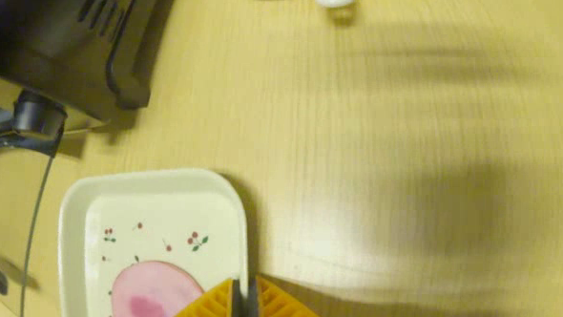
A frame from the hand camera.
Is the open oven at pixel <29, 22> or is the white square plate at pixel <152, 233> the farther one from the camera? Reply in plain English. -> The white square plate is deeper.
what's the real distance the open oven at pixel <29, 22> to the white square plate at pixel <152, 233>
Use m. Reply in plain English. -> Looks like 0.156 m.
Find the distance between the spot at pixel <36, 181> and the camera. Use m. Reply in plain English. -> I'd say 0.216 m.
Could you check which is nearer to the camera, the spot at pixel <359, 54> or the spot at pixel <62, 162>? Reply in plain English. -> The spot at pixel <359, 54> is closer to the camera.
